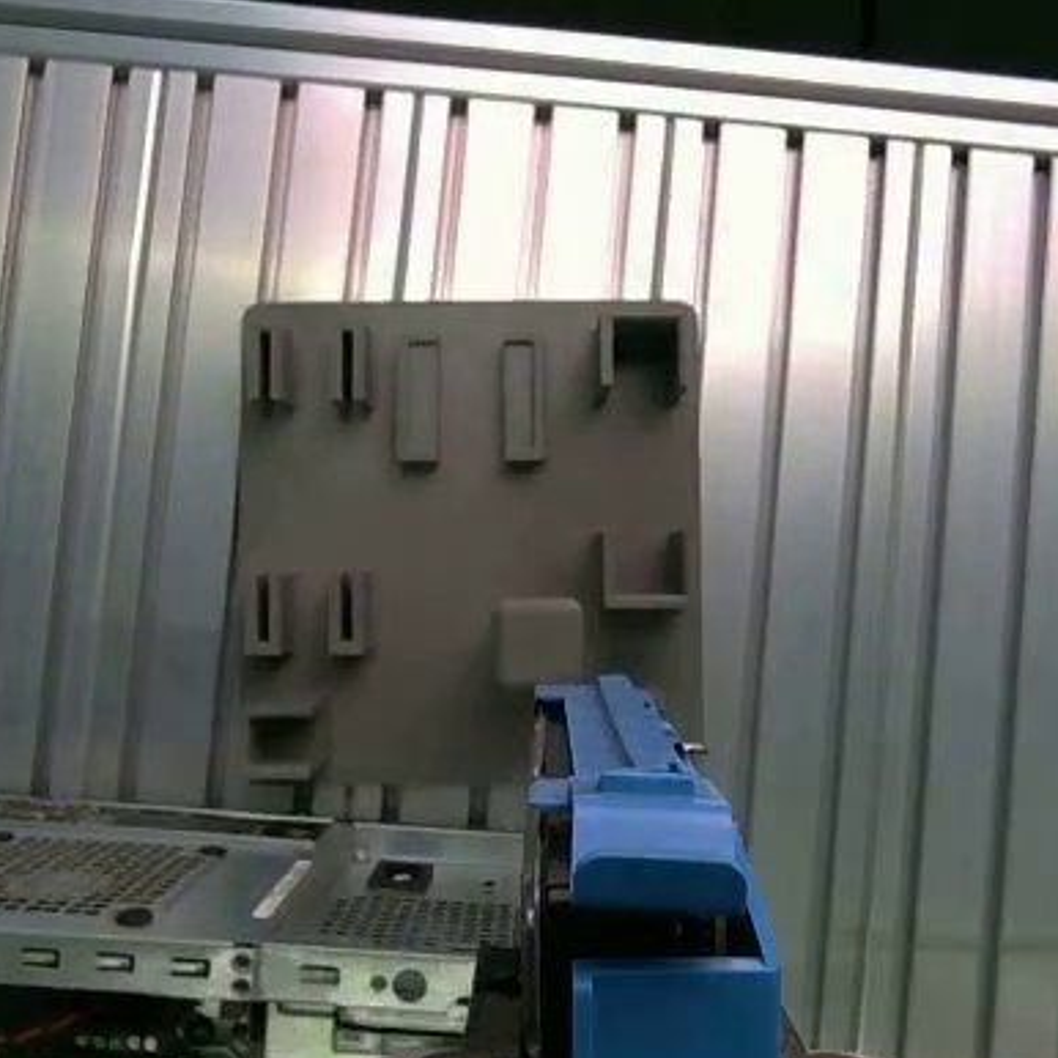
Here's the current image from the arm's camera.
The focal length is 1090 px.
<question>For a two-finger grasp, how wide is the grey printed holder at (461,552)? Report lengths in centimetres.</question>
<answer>The grey printed holder at (461,552): about 21 centimetres.</answer>
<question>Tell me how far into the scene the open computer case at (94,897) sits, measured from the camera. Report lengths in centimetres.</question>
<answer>Around 35 centimetres.</answer>
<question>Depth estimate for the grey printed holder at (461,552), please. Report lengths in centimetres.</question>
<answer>Around 49 centimetres.</answer>
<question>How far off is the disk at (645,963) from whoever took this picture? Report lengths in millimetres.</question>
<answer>It's roughly 108 millimetres from the lens.</answer>
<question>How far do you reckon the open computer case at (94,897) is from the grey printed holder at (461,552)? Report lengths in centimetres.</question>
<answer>My estimate is 21 centimetres.</answer>
